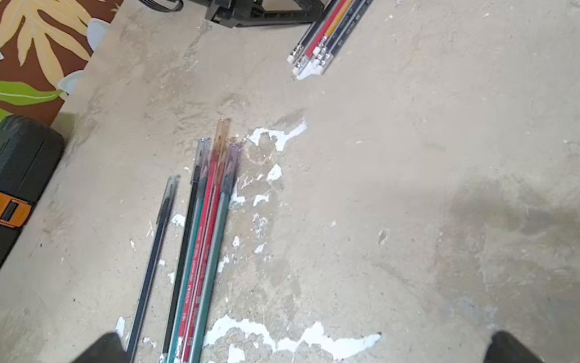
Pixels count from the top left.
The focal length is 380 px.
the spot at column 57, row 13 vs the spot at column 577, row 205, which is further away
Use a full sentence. In this photo, of the spot at column 57, row 13 and the spot at column 577, row 205, the more distant one is the spot at column 57, row 13.
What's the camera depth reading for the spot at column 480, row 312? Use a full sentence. Seen from the camera, the spot at column 480, row 312 lies at a depth of 197 mm.
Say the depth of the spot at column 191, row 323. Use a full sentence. The camera's distance to the spot at column 191, row 323 comes out to 301 mm.
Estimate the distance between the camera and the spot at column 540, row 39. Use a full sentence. The z-distance from the camera to the spot at column 540, row 39 is 226 mm.
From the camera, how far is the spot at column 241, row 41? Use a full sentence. The depth of the spot at column 241, row 41 is 430 mm.
